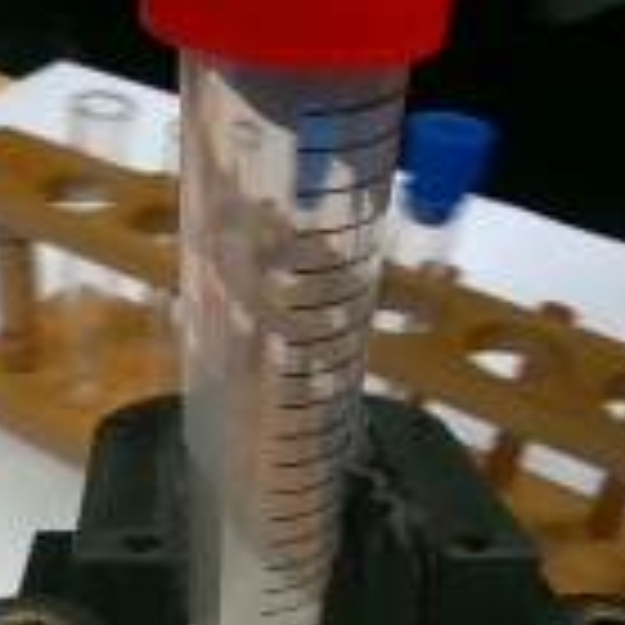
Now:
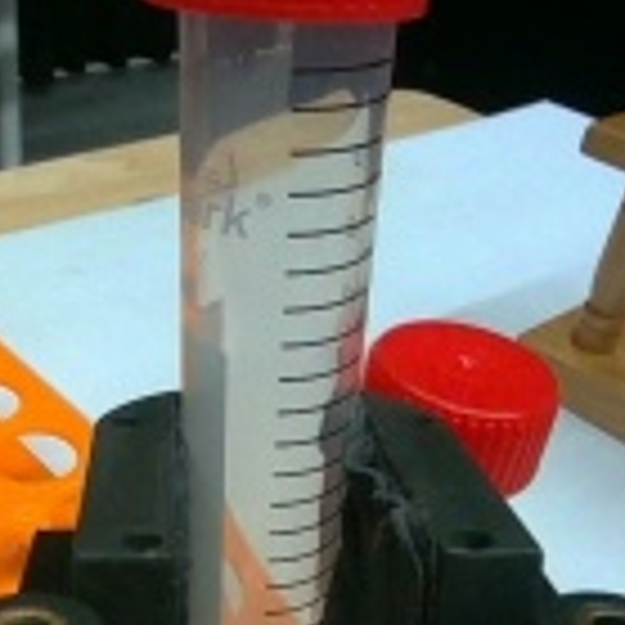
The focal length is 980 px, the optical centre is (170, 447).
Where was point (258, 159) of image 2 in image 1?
moved
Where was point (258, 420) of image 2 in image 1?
moved
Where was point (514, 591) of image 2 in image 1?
on the gripper
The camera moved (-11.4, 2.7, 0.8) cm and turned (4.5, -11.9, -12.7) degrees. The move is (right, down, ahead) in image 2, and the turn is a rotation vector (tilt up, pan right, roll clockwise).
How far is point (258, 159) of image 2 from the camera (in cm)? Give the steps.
Same point in image 1: it moved, so can't triangulate
Estimated depth: about 6.8 cm
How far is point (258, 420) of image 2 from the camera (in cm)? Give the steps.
Same point in image 1: it moved, so can't triangulate
Estimated depth: about 7.7 cm
